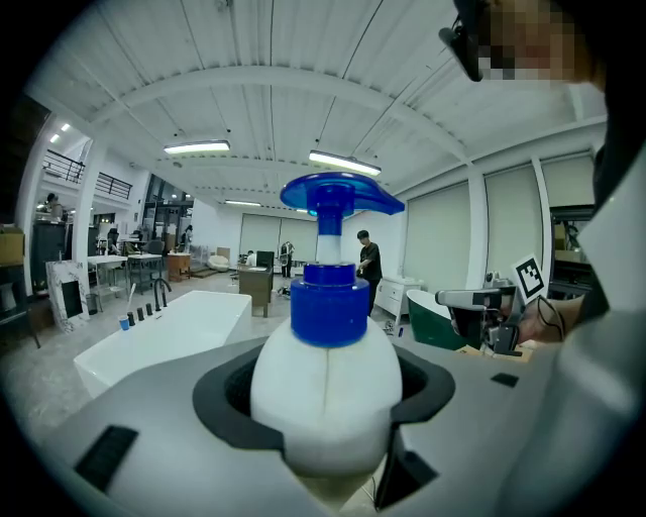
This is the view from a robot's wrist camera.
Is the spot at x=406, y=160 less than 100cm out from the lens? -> no
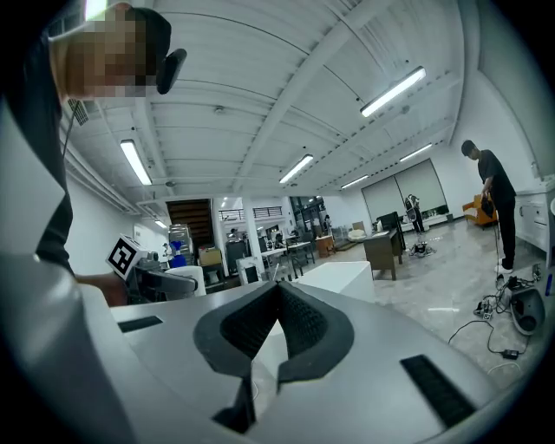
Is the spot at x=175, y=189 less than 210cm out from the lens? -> no
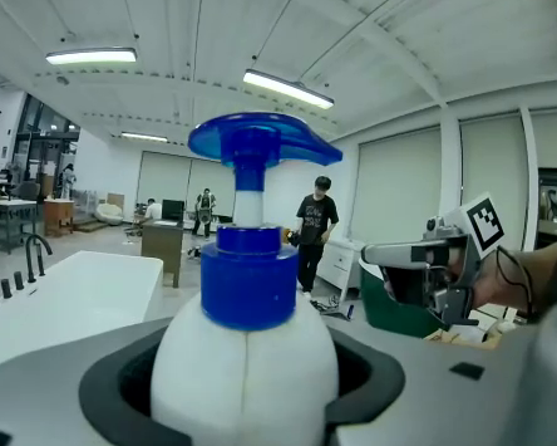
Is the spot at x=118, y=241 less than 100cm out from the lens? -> no
